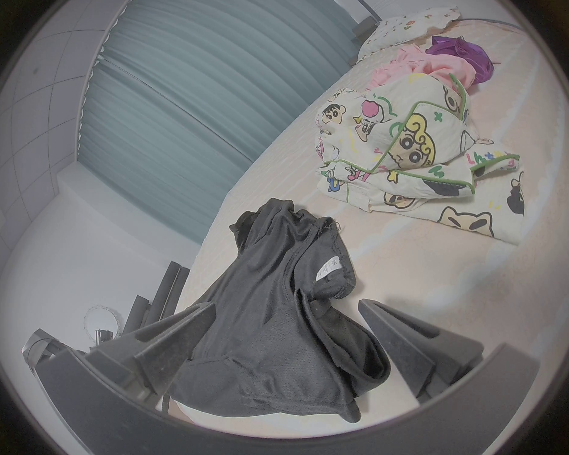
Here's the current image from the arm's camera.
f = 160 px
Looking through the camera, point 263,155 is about 1.025 meters away.
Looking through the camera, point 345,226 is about 0.185 meters away.
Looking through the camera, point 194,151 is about 1.426 meters away.
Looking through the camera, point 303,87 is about 1.067 meters away.
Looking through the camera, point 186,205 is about 1.908 meters away.
